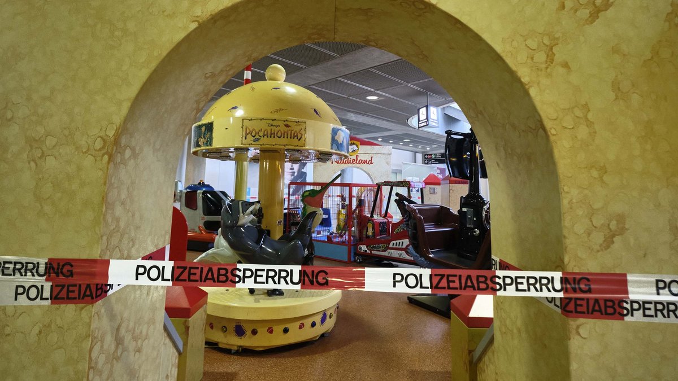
The carousel base platform near (268, 316) and pixel (44, 112) sit about 2.4 m from each other.
The range from the camera to the gray dolphin ride figure is 3.8 m.
Out of pixel (23, 262) and the carousel base platform, closest to the camera is pixel (23, 262).
From the lens, pixel (44, 112) is about 1.7 m away.
The picture puts pixel (90, 180) at a depth of 1.7 m.
Relative to the camera, pixel (20, 128) sits at a depth of 1.7 m.
Taking depth into account, pixel (23, 262) and the gray dolphin ride figure near (261, 241) are 2.2 m apart.
